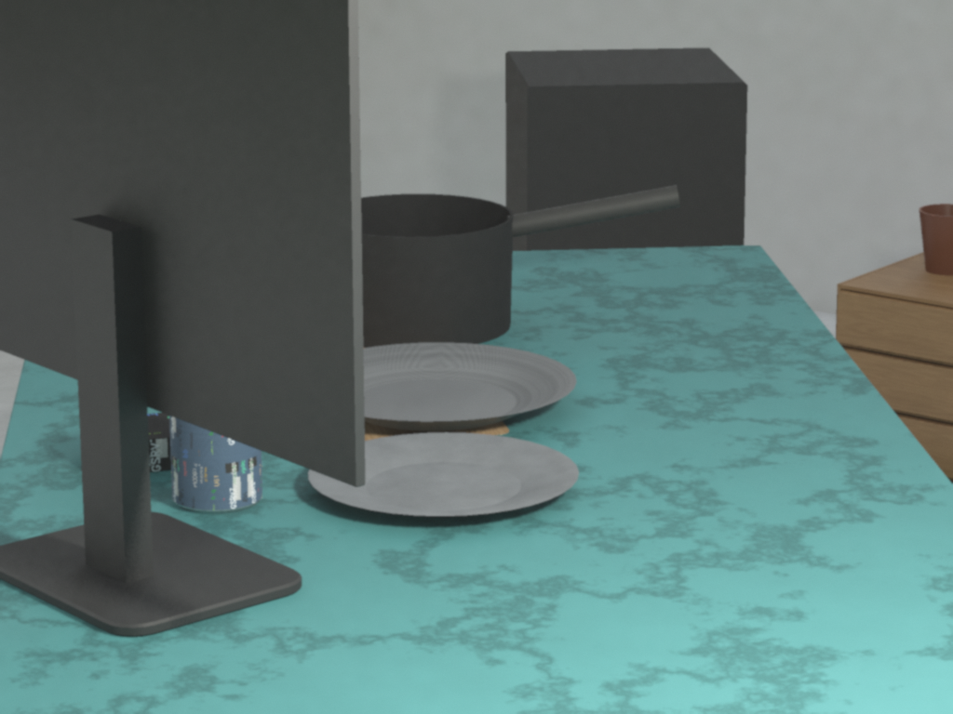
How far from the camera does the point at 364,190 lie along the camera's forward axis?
6.599m

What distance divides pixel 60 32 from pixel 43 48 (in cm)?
3.0

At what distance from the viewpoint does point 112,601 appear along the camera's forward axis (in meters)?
2.078

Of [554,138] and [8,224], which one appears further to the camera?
[554,138]

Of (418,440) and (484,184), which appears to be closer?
(418,440)

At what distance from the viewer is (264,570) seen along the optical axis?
2.142m

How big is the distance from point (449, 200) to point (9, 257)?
79.4 centimetres

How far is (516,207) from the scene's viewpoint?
4911mm

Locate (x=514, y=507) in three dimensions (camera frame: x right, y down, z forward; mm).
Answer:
(30, 121, 2268)

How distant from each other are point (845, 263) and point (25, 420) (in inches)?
136.85

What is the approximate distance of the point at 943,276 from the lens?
4325mm

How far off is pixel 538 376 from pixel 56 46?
0.691m

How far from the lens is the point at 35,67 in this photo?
2134 millimetres

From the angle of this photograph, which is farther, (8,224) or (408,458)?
(408,458)

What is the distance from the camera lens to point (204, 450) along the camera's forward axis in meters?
2.282

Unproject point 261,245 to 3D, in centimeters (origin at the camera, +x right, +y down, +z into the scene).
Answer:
(-14.8, -7.7, 194.8)

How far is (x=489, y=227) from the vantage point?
290.3 cm
